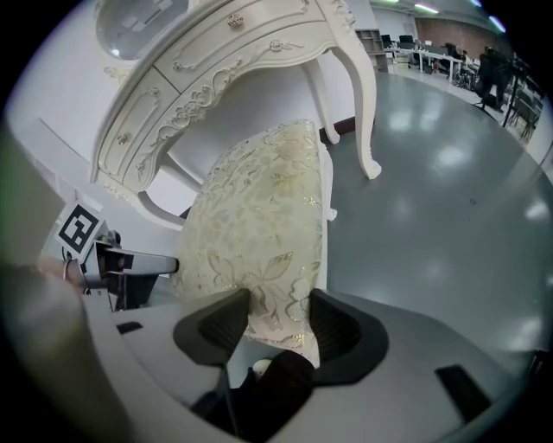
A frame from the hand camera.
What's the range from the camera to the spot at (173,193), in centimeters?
Around 91.2cm.
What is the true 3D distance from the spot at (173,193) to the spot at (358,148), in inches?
Roughly 51.7in in a straight line.
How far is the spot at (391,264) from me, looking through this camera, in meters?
Roughly 0.365m from the viewpoint.
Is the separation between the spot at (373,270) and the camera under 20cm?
No
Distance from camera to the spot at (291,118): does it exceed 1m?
No
